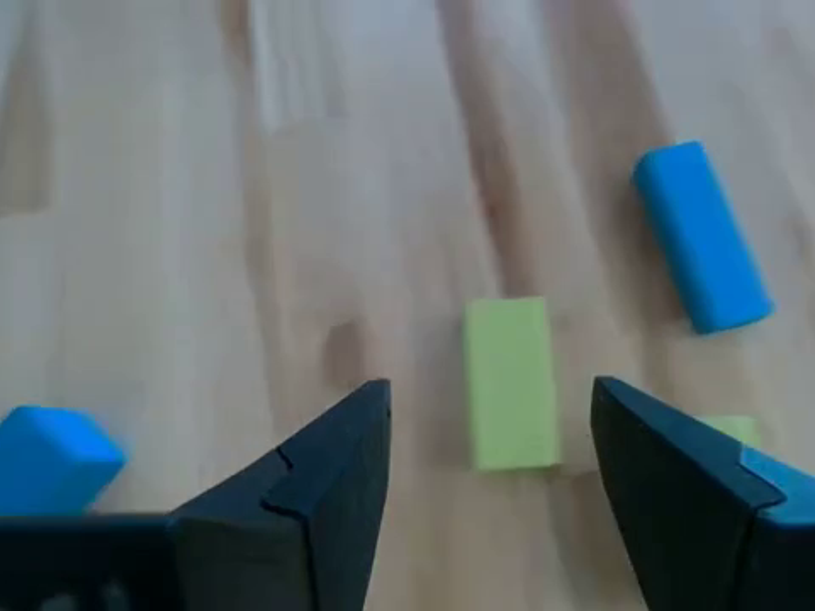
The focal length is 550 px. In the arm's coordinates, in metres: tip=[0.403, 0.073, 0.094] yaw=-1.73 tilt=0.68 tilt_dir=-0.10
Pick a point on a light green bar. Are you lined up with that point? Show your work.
Light green bar: at (510, 382)
Spot straight below the gripper: (484, 439)
Error right in the image ≈ 0.010 m
Error up in the image ≈ 0.020 m
Image right, in the arm's axes = (cos(yaw), sin(yaw)) = (cos(-1.73), sin(-1.73)) = (-0.159, -0.987)
Image up, in the arm's axes = (-sin(yaw), cos(yaw)) = (0.987, -0.159)
Move = error right * image right + error up * image up = 0.010 * (-0.159, -0.987) + 0.020 * (0.987, -0.159) = (0.018, -0.013) m
Target = tip + move = (0.403, 0.073) + (0.018, -0.013) = (0.421, 0.060) m
Distance to move = sqrt(0.018^2 + (-0.013)^2) = 0.022 m
Lined up (within 0.02 m)? 0.022 >= 0.02, so no
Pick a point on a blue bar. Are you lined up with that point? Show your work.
Blue bar: at (703, 236)
Spot straight below the gripper: (484, 439)
Error right in the image ≈ 0.085 m
Error up in the image ≈ 0.075 m
Image right, in the arm's axes = (cos(yaw), sin(yaw)) = (cos(-1.73), sin(-1.73)) = (-0.159, -0.987)
Image up, in the arm's axes = (-sin(yaw), cos(yaw)) = (0.987, -0.159)
Move = error right * image right + error up * image up = 0.085 * (-0.159, -0.987) + 0.075 * (0.987, -0.159) = (0.061, -0.096) m
Target = tip + move = (0.403, 0.073) + (0.061, -0.096) = (0.464, -0.023) m
Distance to move = sqrt(0.061^2 + (-0.096)^2) = 0.114 m
Lined up (within 0.02 m)? 0.114 >= 0.02, so no
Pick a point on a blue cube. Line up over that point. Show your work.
Blue cube: at (38, 459)
Spot straight below the gripper: (484, 439)
Error right in the image ≈ -0.145 m
Error up in the image ≈ -0.008 m
Image right, in the arm's axes = (cos(yaw), sin(yaw)) = (cos(-1.73), sin(-1.73)) = (-0.159, -0.987)
Image up, in the arm's axes = (-sin(yaw), cos(yaw)) = (0.987, -0.159)
Move = error right * image right + error up * image up = -0.145 * (-0.159, -0.987) + (-0.008) * (0.987, -0.159) = (0.015, 0.144) m
Target = tip + move = (0.403, 0.073) + (0.015, 0.144) = (0.418, 0.217) m
Distance to move = sqrt(0.015^2 + 0.144^2) = 0.145 m
Lined up to begin with (within 0.02 m)? 0.145 >= 0.02, so no
